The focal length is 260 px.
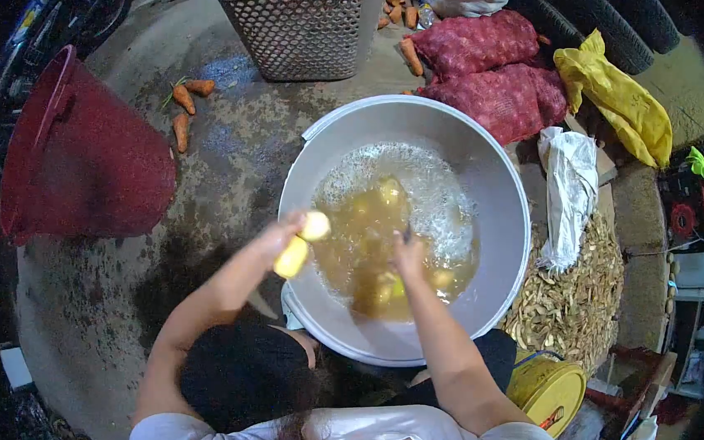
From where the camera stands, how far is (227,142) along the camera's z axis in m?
0.69

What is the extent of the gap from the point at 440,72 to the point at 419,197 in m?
0.43

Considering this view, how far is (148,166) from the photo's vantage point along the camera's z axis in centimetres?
67.1

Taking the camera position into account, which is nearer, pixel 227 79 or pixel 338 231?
pixel 338 231

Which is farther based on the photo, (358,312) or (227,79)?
(227,79)

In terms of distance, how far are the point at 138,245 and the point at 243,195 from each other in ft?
1.44

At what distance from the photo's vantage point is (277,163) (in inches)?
27.02

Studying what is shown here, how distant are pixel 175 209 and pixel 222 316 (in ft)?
1.82

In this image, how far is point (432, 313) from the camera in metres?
0.39

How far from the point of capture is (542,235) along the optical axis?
2.241 feet

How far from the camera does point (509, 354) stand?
17.43 inches

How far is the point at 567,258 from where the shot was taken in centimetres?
56.5

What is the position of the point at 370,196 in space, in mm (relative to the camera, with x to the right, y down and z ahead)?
(45, -58, 628)

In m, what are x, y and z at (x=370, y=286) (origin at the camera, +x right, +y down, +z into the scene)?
(0.045, 0.158, 0.597)

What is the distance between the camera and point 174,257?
0.63 meters

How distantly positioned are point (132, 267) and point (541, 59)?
5.608ft

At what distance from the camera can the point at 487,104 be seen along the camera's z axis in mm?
599

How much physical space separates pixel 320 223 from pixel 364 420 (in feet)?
1.01

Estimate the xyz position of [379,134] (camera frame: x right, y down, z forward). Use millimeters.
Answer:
(74, -234, 672)

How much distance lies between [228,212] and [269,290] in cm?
25.0
